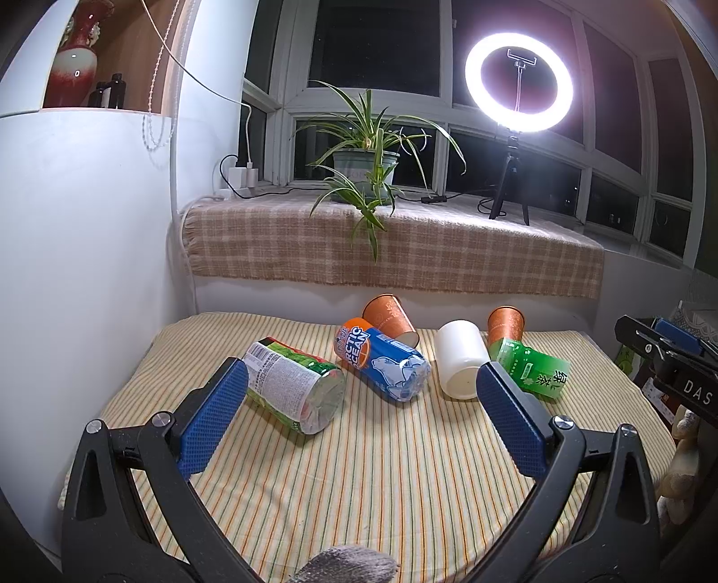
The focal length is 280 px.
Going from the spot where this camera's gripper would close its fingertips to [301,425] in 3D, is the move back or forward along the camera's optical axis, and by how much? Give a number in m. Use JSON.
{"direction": "forward", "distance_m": 0.106}

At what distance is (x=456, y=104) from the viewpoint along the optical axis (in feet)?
3.273

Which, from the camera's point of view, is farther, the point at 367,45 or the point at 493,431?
the point at 367,45

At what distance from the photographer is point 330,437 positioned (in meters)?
0.267

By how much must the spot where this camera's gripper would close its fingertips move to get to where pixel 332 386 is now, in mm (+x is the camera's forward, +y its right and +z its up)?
(141, -28, -71)

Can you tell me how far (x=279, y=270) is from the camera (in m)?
0.491

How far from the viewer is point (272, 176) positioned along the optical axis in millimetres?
1079

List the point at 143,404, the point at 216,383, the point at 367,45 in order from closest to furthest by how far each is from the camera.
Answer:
1. the point at 216,383
2. the point at 143,404
3. the point at 367,45

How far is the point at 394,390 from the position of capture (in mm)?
301

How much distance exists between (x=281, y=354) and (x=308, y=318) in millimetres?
251

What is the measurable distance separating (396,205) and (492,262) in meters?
0.235

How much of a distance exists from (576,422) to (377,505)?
0.965 feet

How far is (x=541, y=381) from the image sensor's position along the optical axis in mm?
301

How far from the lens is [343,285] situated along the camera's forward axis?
50.2cm

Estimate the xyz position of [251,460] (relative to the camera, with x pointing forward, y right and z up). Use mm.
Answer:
(222, -109, -178)

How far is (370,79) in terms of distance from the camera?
0.976m

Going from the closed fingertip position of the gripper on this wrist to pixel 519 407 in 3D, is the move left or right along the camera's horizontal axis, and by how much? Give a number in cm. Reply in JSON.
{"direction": "right", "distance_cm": 5.2}

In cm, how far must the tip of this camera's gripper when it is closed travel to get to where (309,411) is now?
14.9

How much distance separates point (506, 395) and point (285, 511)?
0.732ft

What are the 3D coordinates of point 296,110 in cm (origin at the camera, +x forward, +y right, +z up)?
(100.3, -27.5, 74.8)

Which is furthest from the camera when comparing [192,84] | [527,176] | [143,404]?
[527,176]

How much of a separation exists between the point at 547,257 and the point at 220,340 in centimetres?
62.9

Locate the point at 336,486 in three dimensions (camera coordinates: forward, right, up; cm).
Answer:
(20.9, -2.3, -19.2)

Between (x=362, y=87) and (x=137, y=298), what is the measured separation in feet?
3.795

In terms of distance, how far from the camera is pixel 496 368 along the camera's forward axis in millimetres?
94

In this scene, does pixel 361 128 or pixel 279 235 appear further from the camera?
pixel 361 128
